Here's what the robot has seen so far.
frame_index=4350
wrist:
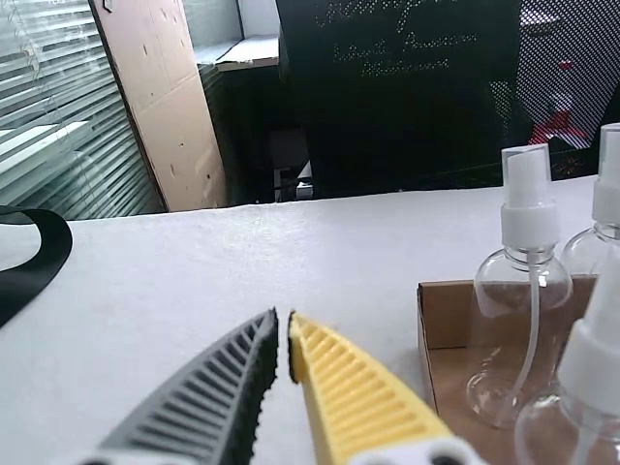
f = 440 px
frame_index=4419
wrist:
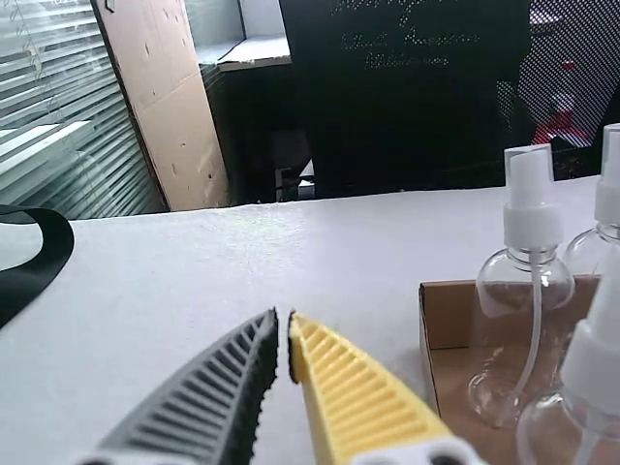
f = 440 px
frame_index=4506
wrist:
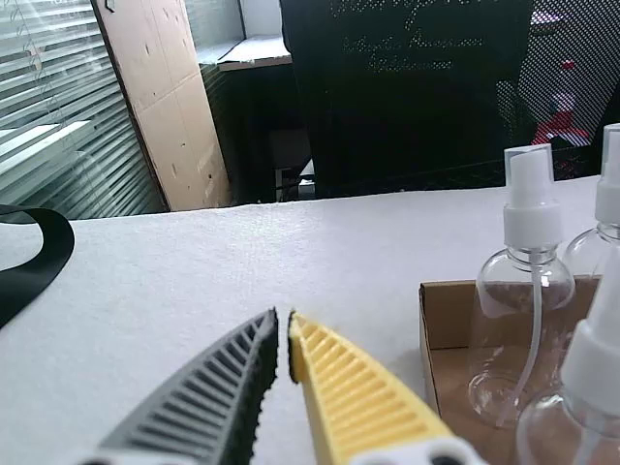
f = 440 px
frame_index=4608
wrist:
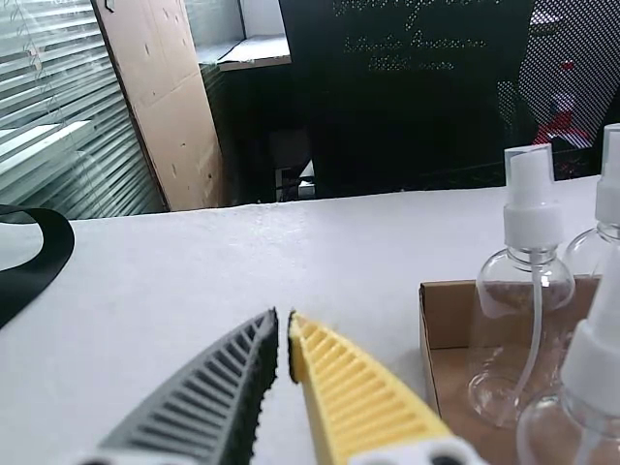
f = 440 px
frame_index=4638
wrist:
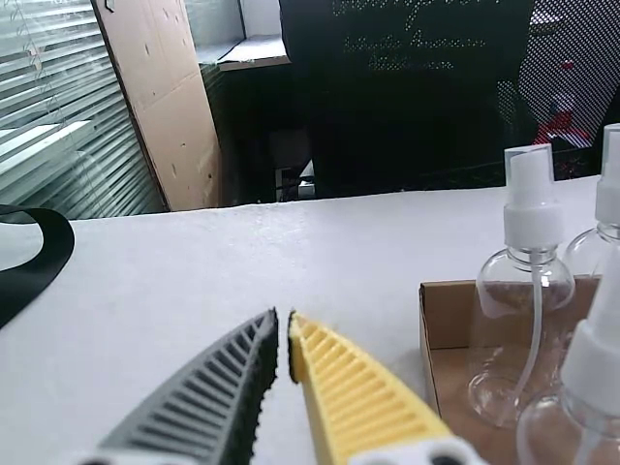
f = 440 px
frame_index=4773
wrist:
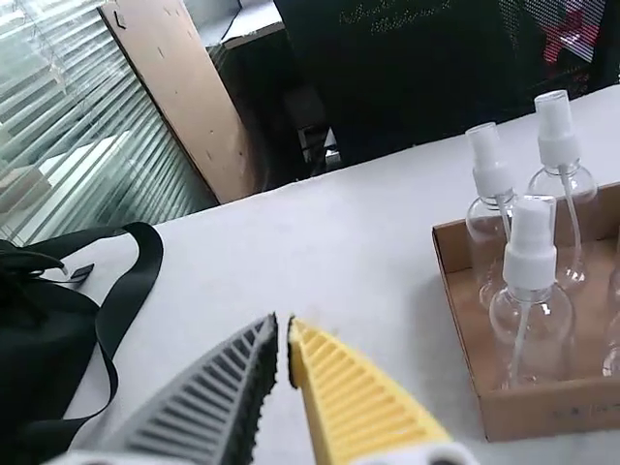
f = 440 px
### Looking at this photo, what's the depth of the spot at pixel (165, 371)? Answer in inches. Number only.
17.0

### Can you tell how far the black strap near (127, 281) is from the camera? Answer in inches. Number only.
21.5

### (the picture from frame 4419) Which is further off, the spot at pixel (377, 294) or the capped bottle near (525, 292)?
spot at pixel (377, 294)

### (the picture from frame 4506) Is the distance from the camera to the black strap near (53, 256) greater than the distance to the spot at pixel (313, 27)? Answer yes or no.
No

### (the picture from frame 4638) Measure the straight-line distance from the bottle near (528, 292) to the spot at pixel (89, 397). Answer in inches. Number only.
11.1

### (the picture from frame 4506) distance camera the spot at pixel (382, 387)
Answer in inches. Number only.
3.9

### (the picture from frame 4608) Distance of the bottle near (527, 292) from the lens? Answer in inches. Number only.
7.3

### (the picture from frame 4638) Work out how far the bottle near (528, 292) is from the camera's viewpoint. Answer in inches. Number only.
7.3

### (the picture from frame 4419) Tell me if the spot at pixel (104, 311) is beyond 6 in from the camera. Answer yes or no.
Yes

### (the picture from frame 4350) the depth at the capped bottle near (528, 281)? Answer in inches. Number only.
7.3

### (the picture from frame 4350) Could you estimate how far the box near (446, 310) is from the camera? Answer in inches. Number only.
11.0

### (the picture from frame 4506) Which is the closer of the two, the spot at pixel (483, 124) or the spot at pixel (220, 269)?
spot at pixel (220, 269)

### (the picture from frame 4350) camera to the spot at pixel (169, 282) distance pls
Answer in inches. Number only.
16.1

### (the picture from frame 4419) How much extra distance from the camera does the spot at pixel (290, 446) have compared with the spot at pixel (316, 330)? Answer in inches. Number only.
4.9

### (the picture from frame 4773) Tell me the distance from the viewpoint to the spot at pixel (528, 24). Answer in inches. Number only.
25.2

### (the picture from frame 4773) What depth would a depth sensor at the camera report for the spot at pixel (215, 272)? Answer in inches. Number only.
20.6

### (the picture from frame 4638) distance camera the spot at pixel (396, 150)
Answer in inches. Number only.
24.9

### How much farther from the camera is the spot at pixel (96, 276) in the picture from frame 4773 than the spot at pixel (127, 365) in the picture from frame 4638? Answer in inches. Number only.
11.7

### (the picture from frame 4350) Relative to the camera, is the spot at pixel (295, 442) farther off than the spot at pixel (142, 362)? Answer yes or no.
No

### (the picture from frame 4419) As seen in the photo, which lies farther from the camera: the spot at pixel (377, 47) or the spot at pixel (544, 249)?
spot at pixel (377, 47)

